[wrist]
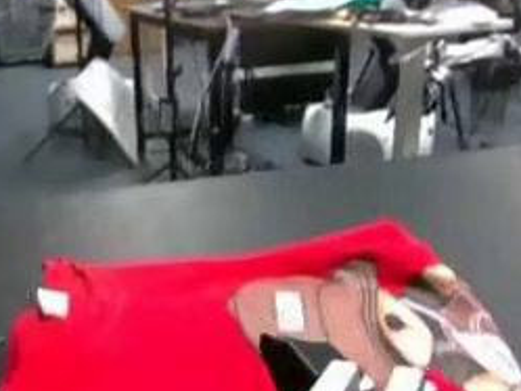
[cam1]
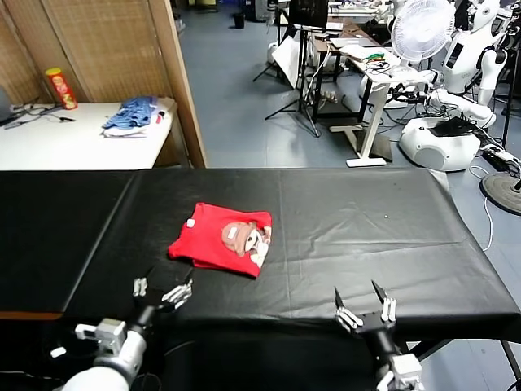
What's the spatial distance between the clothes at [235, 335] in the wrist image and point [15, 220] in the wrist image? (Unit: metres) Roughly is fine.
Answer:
Looks like 0.3m.
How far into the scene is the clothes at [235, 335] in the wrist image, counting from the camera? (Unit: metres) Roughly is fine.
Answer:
Depth: 0.4m.
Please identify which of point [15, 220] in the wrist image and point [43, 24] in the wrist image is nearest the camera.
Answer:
The nearer one is point [15, 220] in the wrist image.
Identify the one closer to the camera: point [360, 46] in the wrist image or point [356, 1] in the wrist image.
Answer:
Point [356, 1] in the wrist image is the nearer one.
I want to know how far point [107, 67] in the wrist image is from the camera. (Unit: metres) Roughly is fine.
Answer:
Somewhere near 3.5m.
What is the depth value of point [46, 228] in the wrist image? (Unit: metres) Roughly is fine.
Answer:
0.6m, roughly.
